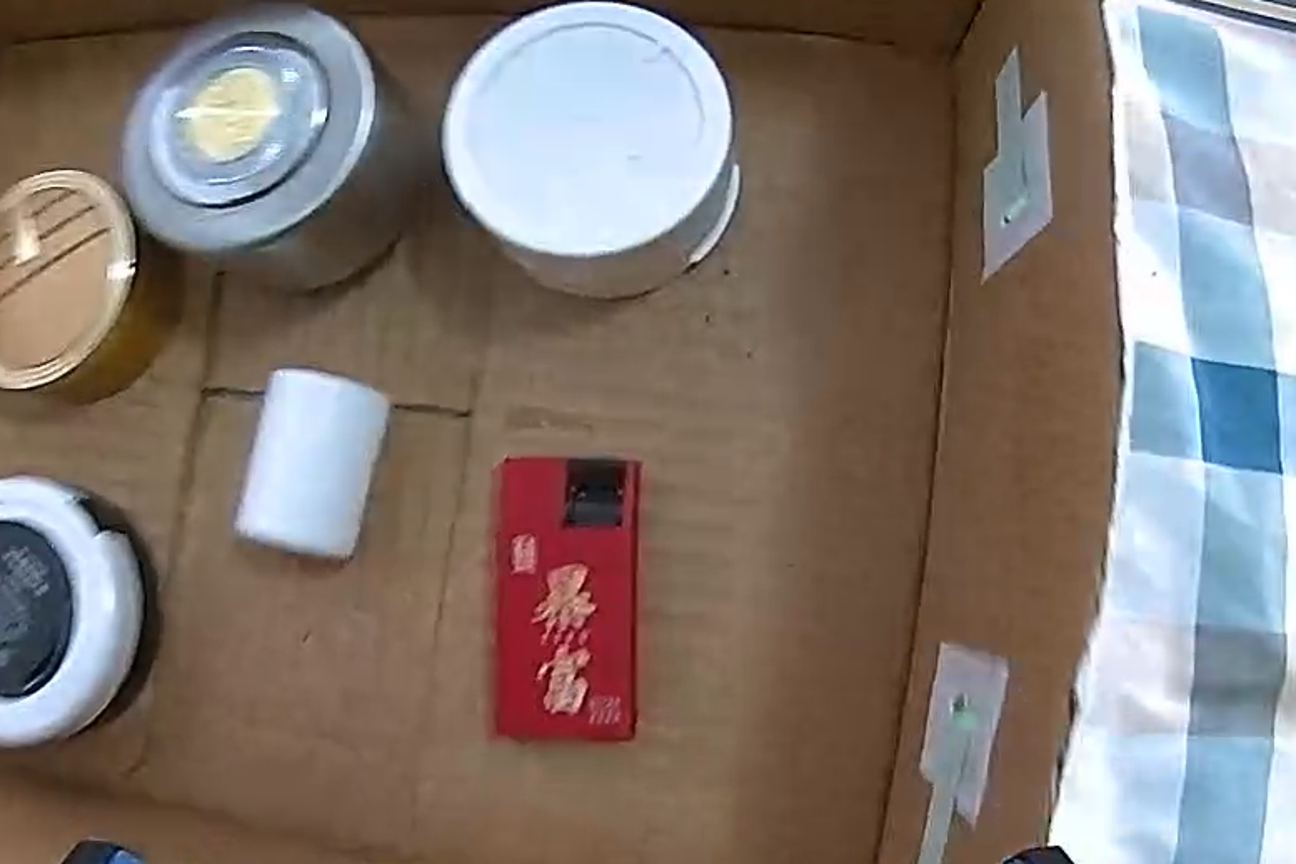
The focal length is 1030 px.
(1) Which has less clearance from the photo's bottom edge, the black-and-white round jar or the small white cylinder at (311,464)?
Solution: the black-and-white round jar
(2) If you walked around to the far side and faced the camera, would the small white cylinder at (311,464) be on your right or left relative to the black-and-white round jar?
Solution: left
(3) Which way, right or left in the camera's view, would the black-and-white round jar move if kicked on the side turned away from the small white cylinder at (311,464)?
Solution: right
